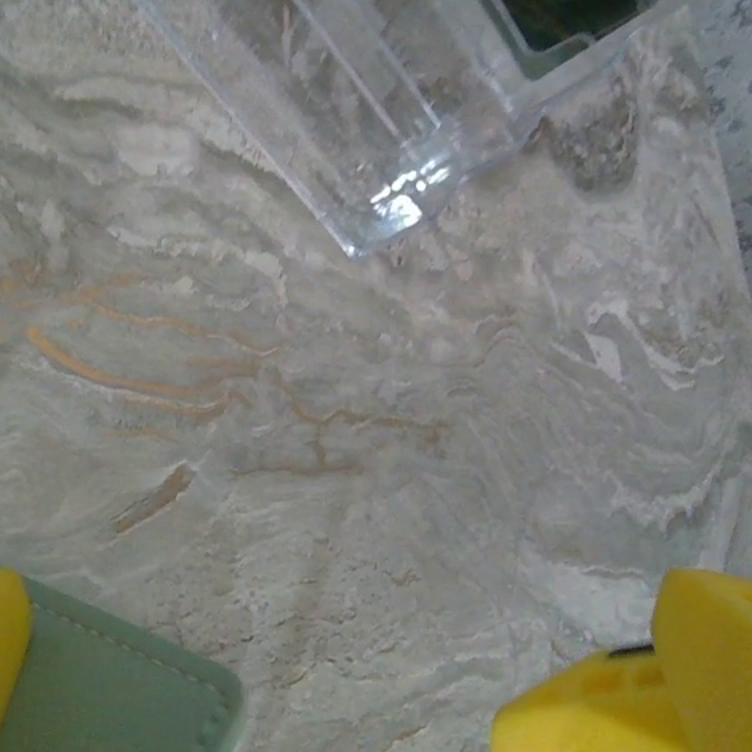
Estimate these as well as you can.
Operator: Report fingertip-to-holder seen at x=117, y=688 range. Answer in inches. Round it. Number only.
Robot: 3
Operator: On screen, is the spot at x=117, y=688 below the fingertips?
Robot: yes
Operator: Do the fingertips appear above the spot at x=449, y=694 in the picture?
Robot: yes
